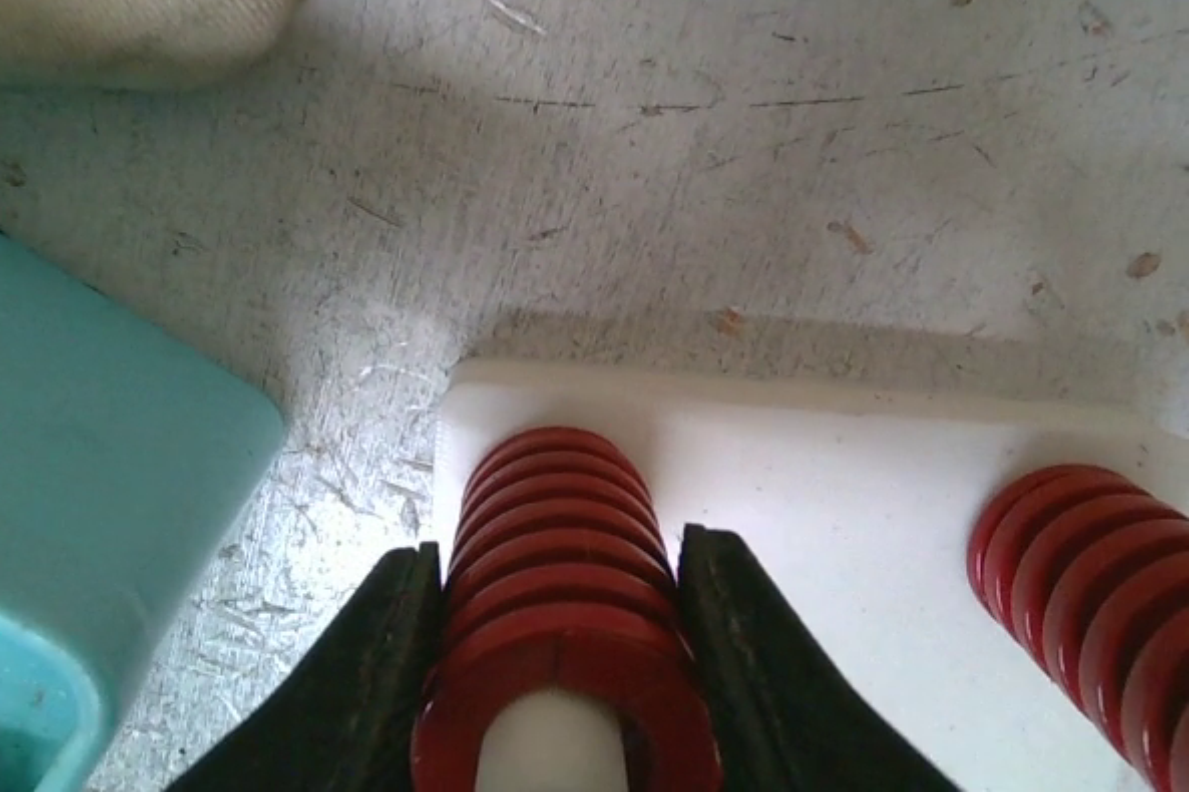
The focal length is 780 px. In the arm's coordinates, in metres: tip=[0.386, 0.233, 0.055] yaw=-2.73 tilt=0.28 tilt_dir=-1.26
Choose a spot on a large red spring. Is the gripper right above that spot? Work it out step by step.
Large red spring: at (1079, 556)
Where the gripper would land: (549, 576)
Error right in the picture ≈ 0.071 m
Error up in the picture ≈ -0.002 m
Picture right, in the arm's axes = (cos(yaw), sin(yaw)) = (cos(-2.73), sin(-2.73)) = (-0.916, -0.400)
Picture up, in the arm's axes = (-sin(yaw), cos(yaw)) = (0.400, -0.916)
Move = error right · picture right + error up · picture up = 0.071 · (-0.916, -0.400) + (-0.002) · (0.400, -0.916) = (-0.066, -0.027) m
Goal = tip + move = (0.386, 0.233) + (-0.066, -0.027) = (0.320, 0.206) m
Distance to move = √((-0.066)² + (-0.027)²) = 0.071 m
Lined up (within 0.02 m)? 0.071 ≥ 0.02, so no
